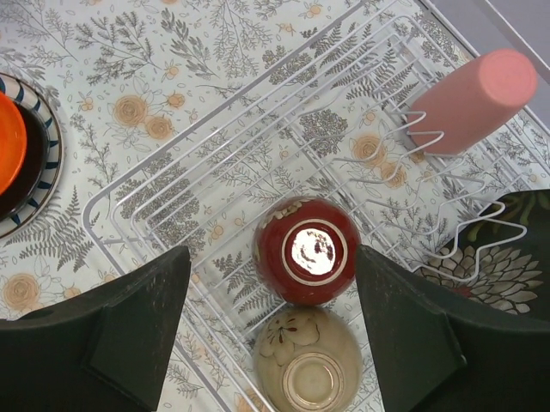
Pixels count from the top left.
State the lateral offset of the dark dish seen at (20,190) with respect to the gripper tips. Answer in mm. Roughly is fine. Don't use digits. Answer: left: two hundred sixty-seven millimetres
gap between jaw tips and the pink cup seen at (482,94) (mm)? Roughly is fine. Don't use digits. Answer: two hundred forty-five millimetres
What's the lateral misalignment of the orange plate seen at (12,124) relative to the jaws (mm)? Roughly is fine. Don't use digits. Answer: left: two hundred eighty-two millimetres
